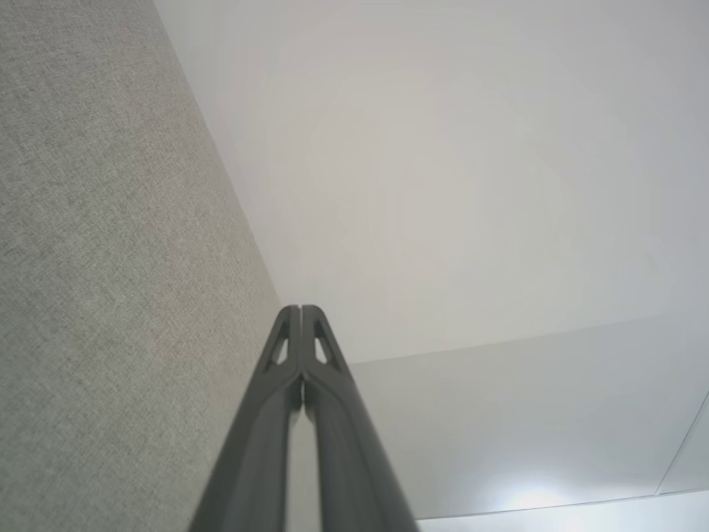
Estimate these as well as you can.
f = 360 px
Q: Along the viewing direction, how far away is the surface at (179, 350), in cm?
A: 22.1 centimetres
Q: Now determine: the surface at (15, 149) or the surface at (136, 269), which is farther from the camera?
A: The surface at (136, 269)
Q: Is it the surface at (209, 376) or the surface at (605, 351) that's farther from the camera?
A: The surface at (605, 351)
